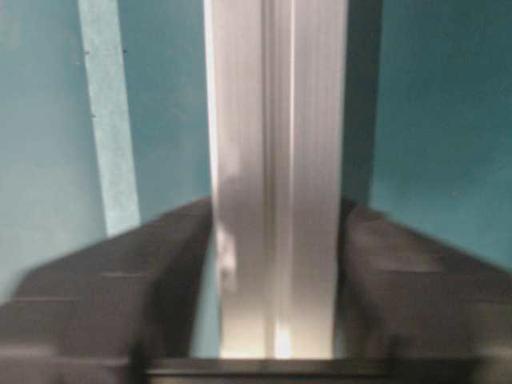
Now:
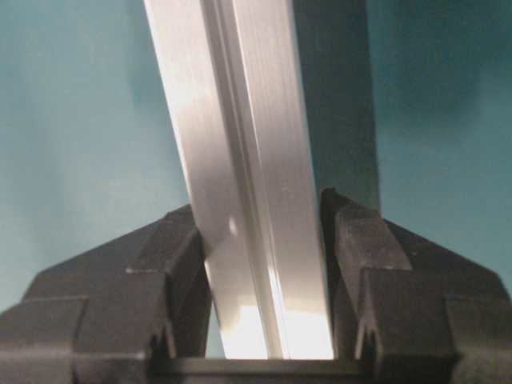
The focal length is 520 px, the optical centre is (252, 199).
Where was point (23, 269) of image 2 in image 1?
out of view
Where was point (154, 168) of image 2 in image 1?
[66, 160]
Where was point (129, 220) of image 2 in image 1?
[30, 215]
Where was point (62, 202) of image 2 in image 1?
out of view
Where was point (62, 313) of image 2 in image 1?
on the gripper
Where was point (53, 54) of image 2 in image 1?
out of view
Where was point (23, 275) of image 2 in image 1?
out of view
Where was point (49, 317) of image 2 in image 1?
on the gripper
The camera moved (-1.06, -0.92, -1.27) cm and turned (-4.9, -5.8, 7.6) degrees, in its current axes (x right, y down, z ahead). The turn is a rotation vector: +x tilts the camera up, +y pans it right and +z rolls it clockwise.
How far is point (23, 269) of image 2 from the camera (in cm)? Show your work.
In image 1: out of view, so can't triangulate
Depth ≈ 20.9 cm
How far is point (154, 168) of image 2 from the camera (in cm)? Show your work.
In image 1: (66, 160)
Lens distortion: small
Corrected for the turn = (66, 160) rotated by (4.9, 5.8, -7.6) degrees = (116, 138)
Parallax in x = 116 − 154 = -38 px
Pixels from centre = 116 − 252 = -136 px
Depth = (focal length × move right − pixels from centre × move ahead) / parallax = (520 × (-1.06) − (-136) × (-1.27)) / (-38) = (-551.2 − 172.72) / (-38) = -723.92 / (-38) = 19.1 cm
